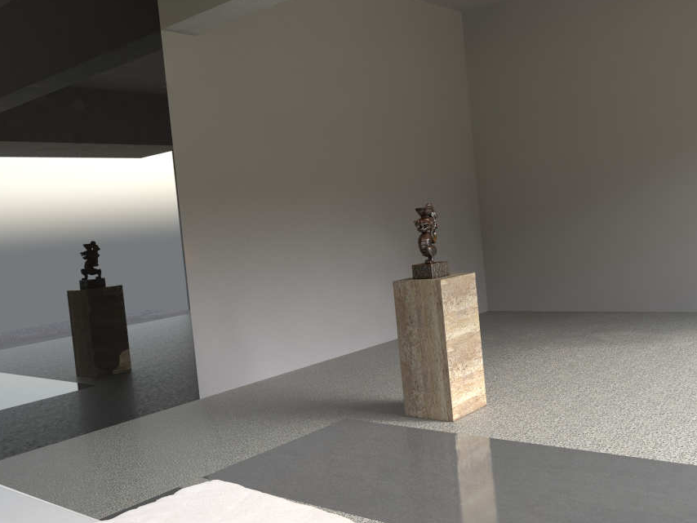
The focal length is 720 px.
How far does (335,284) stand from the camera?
559 cm

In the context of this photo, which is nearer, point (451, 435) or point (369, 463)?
point (369, 463)

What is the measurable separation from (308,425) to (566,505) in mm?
1590

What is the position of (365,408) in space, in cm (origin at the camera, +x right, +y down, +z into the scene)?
(9, 80, 395)

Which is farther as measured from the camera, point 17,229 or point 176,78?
point 176,78

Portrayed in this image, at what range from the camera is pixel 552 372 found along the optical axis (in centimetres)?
438

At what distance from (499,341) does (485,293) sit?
5.83ft

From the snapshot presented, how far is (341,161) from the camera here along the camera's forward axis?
5708 millimetres

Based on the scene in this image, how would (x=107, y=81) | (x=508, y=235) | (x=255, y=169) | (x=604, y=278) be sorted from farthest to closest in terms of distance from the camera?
(x=508, y=235) > (x=604, y=278) > (x=255, y=169) > (x=107, y=81)

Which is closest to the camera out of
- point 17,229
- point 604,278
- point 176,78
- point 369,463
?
point 369,463

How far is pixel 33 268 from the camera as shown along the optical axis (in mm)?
3781

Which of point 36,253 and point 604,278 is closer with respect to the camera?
point 36,253

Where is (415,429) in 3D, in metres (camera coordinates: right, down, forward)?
(0.32, 0.80, 3.46)

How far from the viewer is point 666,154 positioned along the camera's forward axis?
6103 mm

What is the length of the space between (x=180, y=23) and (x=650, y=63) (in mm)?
3971

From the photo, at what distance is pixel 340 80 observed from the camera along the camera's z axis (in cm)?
574

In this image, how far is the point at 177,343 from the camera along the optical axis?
445 centimetres

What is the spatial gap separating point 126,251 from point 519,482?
2.61 metres

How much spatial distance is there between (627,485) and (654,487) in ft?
0.30

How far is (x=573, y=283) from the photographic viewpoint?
674 centimetres

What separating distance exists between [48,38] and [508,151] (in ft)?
14.6

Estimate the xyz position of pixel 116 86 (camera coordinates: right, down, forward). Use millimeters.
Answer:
(-1353, -1018, 4199)

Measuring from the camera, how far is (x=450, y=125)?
6.95 metres
